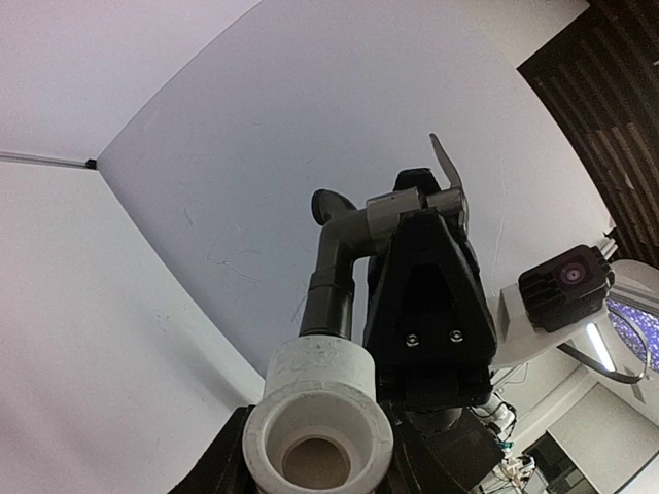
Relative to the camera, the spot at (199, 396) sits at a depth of 54.9cm.
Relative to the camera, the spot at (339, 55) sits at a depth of 73.2cm.
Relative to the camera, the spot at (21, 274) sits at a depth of 37.3cm.
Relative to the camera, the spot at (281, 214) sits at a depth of 77.7cm.
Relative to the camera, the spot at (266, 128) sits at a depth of 76.0cm.
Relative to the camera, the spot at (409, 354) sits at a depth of 15.8cm.
